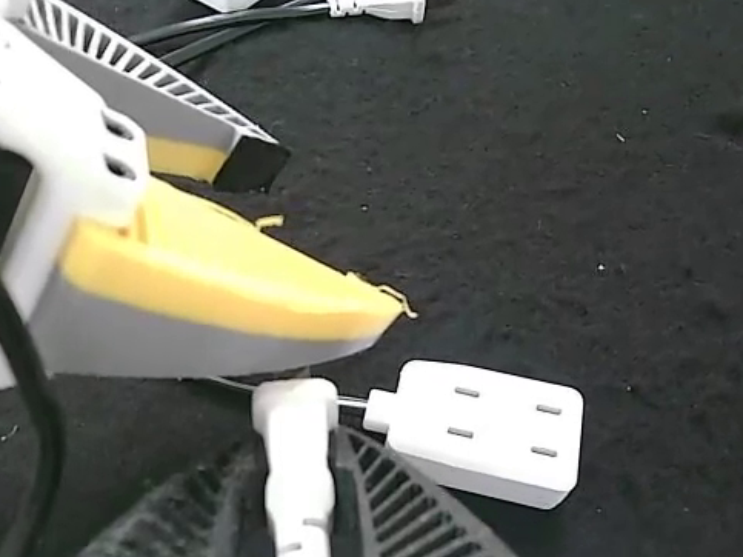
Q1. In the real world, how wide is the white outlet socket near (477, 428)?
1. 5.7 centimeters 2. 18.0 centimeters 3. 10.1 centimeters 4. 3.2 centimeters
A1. 4. 3.2 centimeters

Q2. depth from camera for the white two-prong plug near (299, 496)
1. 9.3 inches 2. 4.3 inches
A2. 2. 4.3 inches

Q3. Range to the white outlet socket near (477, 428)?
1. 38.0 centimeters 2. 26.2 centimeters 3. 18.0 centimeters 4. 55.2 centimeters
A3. 3. 18.0 centimeters

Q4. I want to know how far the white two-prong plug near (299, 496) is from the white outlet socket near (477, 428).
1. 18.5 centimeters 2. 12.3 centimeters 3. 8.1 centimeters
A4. 3. 8.1 centimeters

